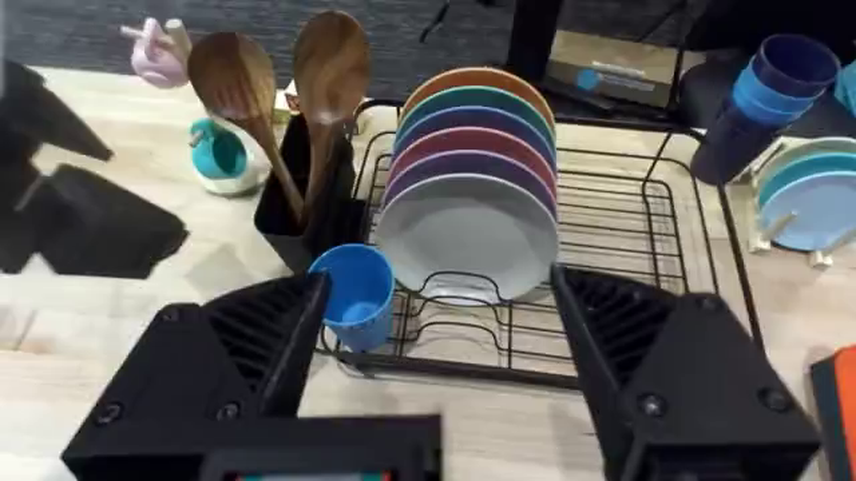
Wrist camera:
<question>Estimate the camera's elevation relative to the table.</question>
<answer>49.8 cm</answer>
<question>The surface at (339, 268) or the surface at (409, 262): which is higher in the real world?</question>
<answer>the surface at (339, 268)</answer>
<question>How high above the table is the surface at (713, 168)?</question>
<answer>3.5 cm</answer>
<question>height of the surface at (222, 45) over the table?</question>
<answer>22.0 cm</answer>
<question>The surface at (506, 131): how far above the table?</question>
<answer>16.1 cm</answer>
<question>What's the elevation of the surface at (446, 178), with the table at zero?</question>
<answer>16.5 cm</answer>
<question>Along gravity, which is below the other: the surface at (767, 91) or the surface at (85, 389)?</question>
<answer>the surface at (85, 389)</answer>
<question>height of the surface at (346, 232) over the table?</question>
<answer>3.0 cm</answer>
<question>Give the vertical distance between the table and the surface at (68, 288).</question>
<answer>0.0 cm</answer>
